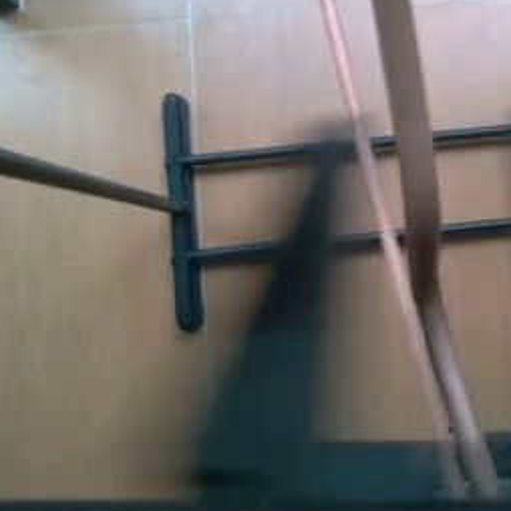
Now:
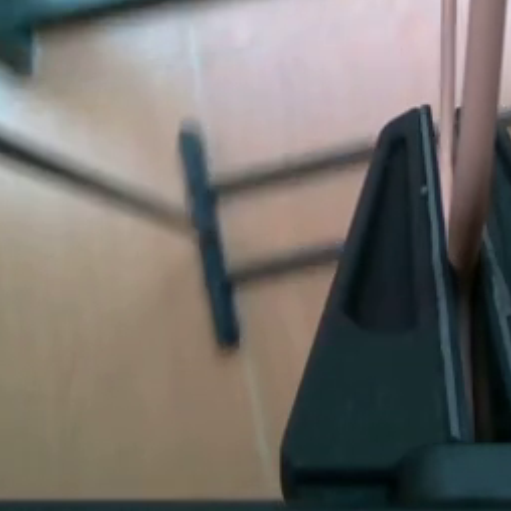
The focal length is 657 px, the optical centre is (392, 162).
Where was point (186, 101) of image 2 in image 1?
[177, 61]
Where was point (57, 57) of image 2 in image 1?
out of view
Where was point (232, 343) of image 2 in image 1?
[193, 322]
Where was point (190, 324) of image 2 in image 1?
[151, 302]
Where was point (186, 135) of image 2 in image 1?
[170, 104]
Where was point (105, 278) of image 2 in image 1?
[69, 242]
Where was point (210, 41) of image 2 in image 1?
[208, 4]
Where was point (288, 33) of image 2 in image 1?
[292, 7]
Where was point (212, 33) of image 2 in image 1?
out of view
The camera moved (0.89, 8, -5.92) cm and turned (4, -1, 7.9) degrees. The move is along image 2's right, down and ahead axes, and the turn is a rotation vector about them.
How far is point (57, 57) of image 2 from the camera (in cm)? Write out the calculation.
In image 1: out of view, so can't triangulate
Depth by eye ≈ 129.5 cm
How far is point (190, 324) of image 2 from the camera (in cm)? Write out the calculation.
In image 1: (151, 302)
Lens distortion: small
Without the rotation = (151, 302) rotated by (-4, 1, -7.9) degrees = (184, 381)
Disparity in y = 381 - 324 = 57 px
Pixels from centre = 381 - 162 = 219 px
Depth = (focal length * move down - pixels from centre * move ahead) / disparity = (657 * 8 - 219 * (-5.92)) / 57 = (5256 - (-1296.48)) / 57 = 6552.48 / 57 = 115.0 cm
